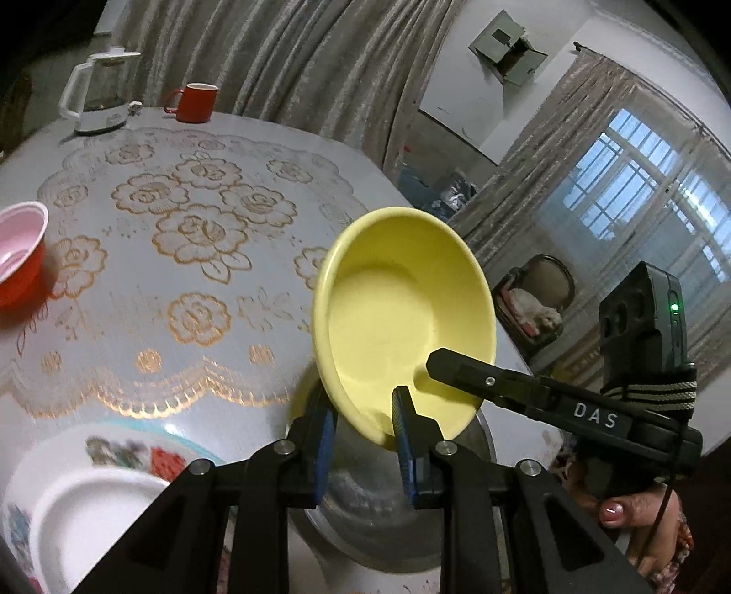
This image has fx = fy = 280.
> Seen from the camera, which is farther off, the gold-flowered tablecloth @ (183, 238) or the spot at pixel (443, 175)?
the spot at pixel (443, 175)
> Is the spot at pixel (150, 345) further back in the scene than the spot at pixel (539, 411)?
yes
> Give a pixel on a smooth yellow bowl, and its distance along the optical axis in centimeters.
(402, 315), 16.8cm
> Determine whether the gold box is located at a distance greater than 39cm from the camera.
not in view
